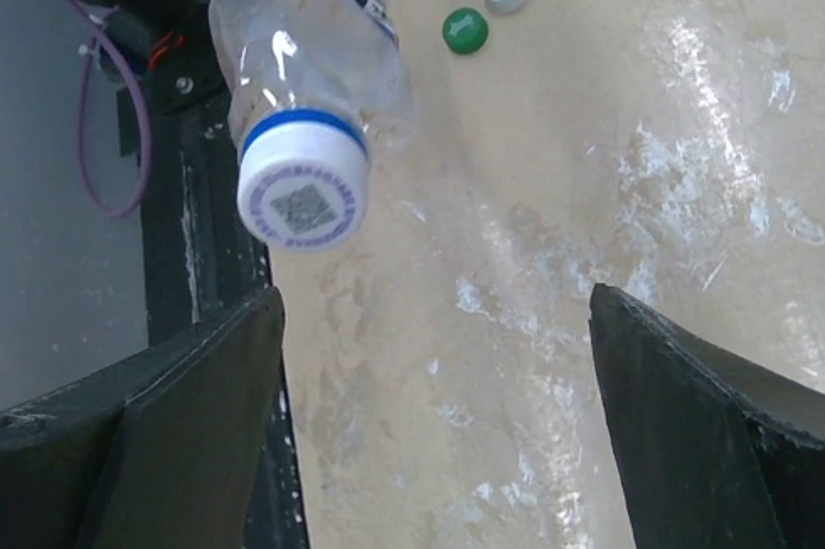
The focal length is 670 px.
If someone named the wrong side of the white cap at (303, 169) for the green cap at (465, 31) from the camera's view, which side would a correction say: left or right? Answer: right
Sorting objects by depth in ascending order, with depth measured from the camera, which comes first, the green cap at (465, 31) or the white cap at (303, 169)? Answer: the white cap
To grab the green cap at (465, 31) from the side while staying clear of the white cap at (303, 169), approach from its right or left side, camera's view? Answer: right
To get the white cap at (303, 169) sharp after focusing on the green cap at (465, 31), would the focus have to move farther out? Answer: no
